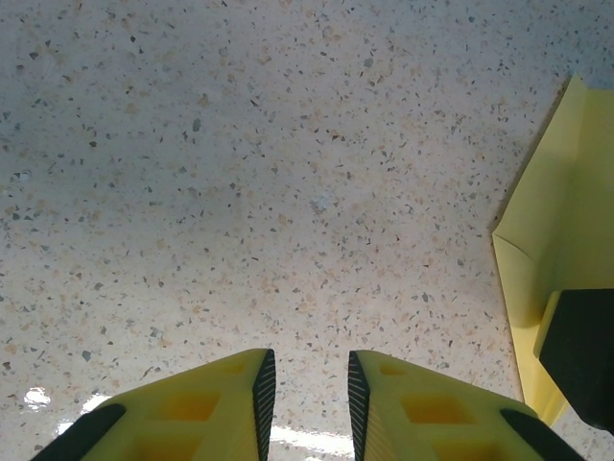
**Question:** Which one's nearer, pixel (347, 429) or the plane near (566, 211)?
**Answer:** pixel (347, 429)

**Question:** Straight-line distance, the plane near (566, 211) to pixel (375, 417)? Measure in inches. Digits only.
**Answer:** 8.0

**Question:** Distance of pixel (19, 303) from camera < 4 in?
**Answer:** nope

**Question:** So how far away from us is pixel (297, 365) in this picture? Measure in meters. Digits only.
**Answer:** 0.174

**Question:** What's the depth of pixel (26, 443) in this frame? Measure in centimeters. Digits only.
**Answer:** 14.8

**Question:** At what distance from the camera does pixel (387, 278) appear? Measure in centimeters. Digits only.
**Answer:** 18.4

